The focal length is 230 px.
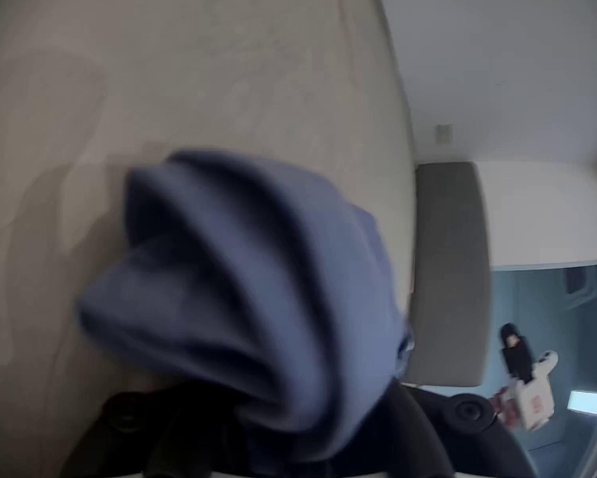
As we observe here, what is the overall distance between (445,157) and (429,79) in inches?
24.69

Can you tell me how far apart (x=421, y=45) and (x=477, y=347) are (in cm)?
159.5

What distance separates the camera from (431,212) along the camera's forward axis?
4.160 feet

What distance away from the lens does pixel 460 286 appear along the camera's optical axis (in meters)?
1.007

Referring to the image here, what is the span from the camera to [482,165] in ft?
3.884

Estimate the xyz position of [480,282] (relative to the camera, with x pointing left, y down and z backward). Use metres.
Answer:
(-0.982, 0.254, -0.946)

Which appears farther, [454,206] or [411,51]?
[454,206]

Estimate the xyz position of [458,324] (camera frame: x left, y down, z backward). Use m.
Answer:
(-0.825, 0.460, -0.930)

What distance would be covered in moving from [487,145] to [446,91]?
57.2 centimetres

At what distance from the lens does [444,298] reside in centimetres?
103.1

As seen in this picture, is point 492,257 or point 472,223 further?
point 472,223

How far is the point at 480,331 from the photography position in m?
0.845

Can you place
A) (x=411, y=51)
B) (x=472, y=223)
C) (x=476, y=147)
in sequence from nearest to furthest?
(x=411, y=51) < (x=472, y=223) < (x=476, y=147)

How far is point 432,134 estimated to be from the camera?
1.297 metres

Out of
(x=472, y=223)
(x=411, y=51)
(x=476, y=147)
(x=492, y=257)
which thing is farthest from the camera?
(x=476, y=147)

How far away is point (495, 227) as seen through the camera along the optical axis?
0.999 metres

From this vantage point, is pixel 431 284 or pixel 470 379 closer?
pixel 470 379

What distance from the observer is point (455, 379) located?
31.86 inches

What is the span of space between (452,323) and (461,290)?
0.616 feet

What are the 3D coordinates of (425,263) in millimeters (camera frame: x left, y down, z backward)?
(-732, 149, -1169)

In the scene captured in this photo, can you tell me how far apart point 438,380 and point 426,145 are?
154.3 centimetres

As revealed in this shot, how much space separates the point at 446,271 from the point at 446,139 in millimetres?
949

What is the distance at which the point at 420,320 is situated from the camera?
104.8cm
